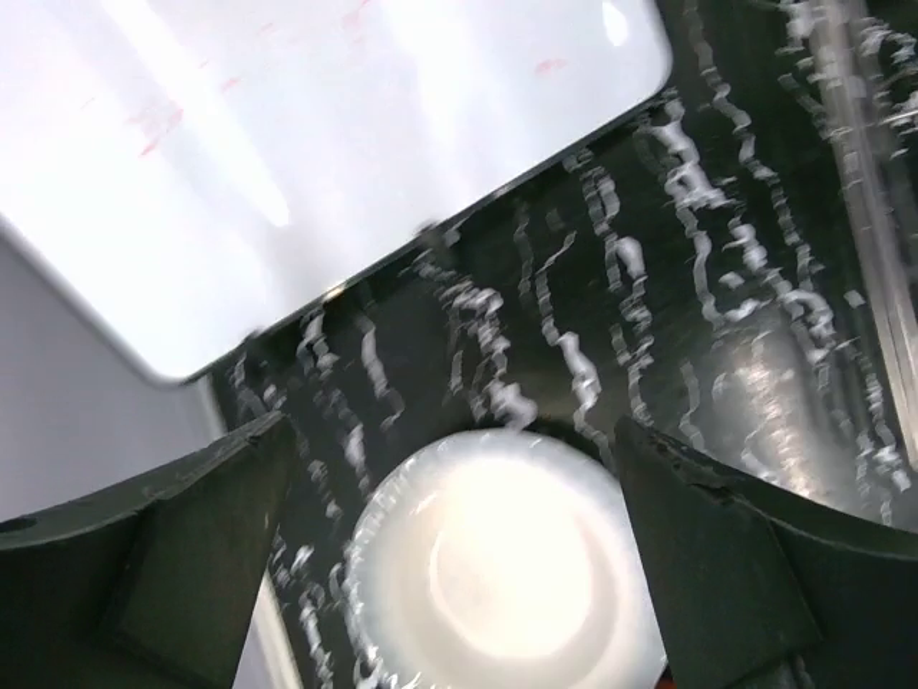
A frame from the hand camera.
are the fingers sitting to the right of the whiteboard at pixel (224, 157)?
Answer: yep
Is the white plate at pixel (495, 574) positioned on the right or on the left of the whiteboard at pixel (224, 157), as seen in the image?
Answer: right
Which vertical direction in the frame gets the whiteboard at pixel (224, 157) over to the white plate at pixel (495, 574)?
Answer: down
